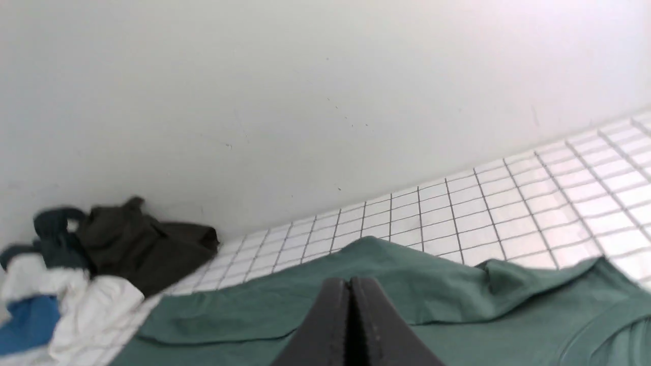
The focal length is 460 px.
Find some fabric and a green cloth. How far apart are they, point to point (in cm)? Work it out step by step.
Fabric: at (145, 250), depth ≈ 82.9 cm
Green cloth: at (496, 313), depth ≈ 48.5 cm
Gap across the image ≈ 50.8 cm
Depth gap = 82.9 - 48.5 = 34.4 cm
Straight-line distance = sqrt(gap across the image^2 + depth gap^2) = sqrt(50.8^2 + 34.4^2) = 61.4 cm
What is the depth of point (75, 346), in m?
0.72
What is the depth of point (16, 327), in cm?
87.2
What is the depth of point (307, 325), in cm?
9.0
